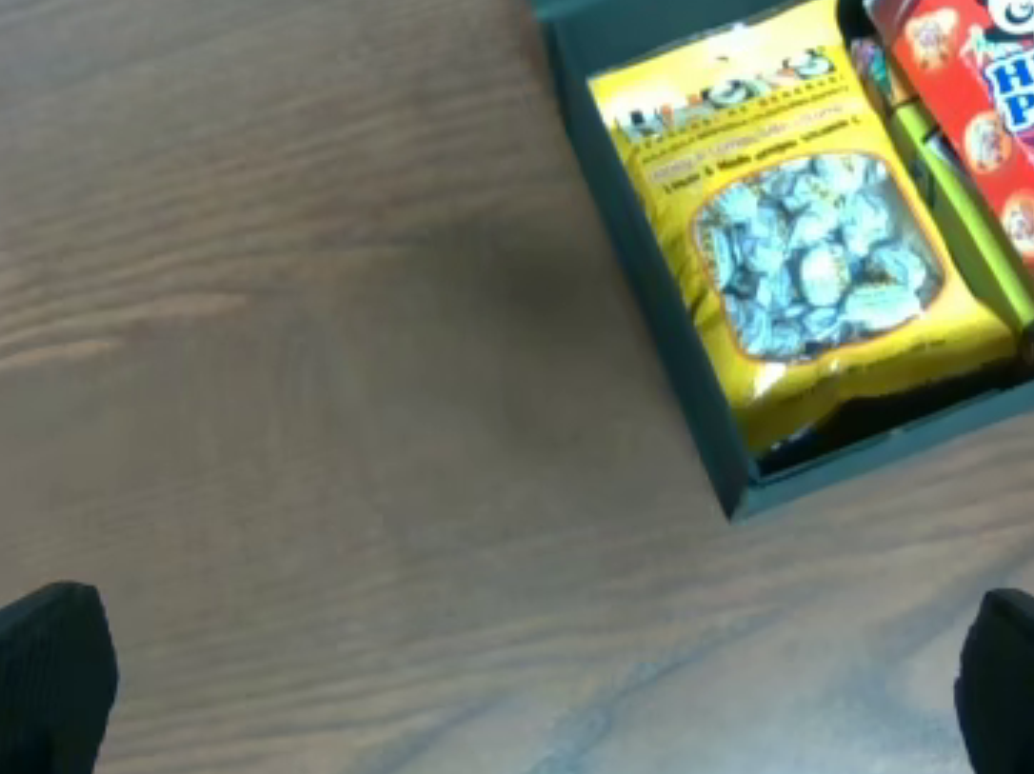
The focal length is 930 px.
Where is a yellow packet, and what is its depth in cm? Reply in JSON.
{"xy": [841, 318], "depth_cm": 32.8}
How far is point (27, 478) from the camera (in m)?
0.393
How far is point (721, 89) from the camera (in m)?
0.370
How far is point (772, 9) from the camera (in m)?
0.369
